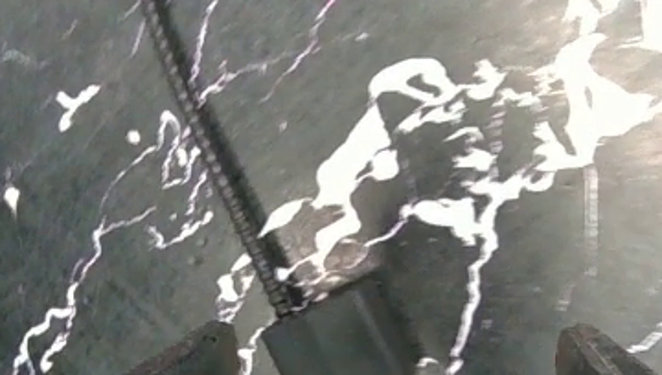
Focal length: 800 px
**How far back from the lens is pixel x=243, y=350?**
24 cm.

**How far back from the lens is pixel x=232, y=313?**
24 cm.

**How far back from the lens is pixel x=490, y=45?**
22 cm.

